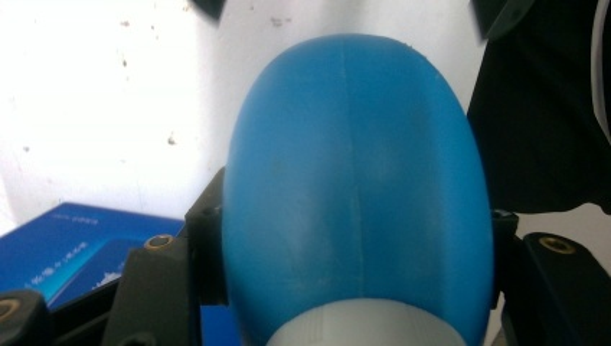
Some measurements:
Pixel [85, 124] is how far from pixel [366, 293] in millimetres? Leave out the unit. 329
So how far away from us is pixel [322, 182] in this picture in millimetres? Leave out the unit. 67
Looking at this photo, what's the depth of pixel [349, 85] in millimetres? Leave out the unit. 74
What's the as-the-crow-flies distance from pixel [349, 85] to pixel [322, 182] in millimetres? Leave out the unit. 24
